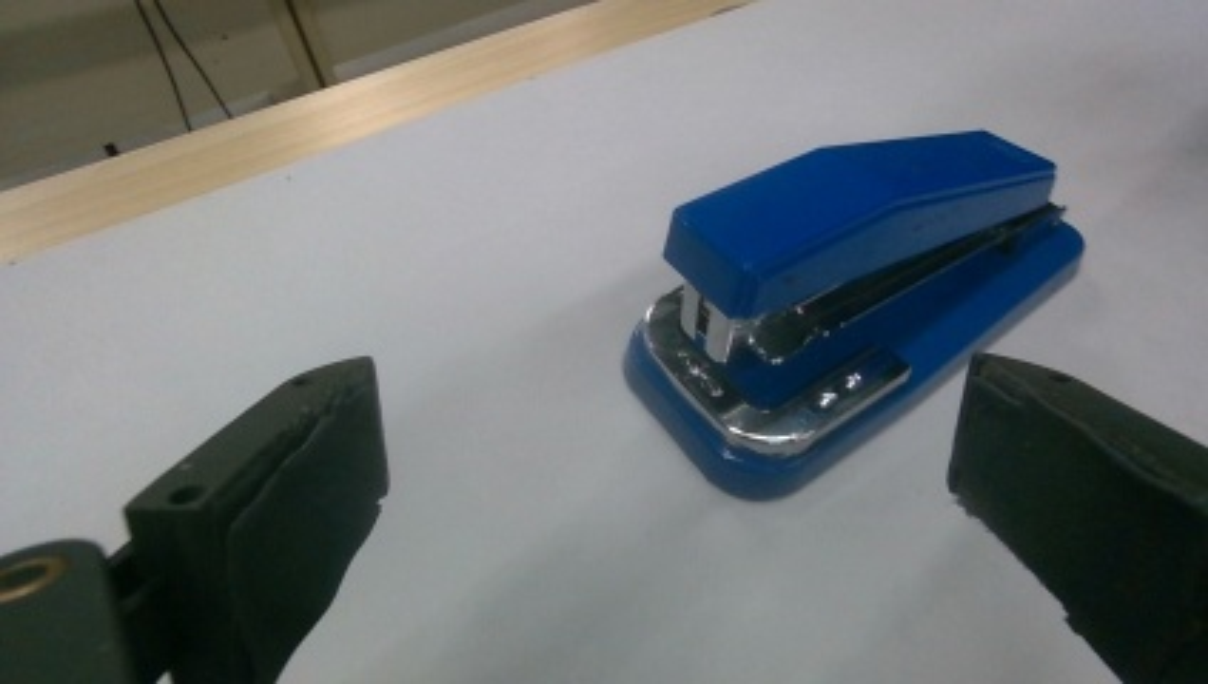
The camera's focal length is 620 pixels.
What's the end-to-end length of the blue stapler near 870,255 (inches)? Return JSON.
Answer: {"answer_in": 4.5}
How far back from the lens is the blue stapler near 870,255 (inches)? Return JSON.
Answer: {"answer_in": 4.9}
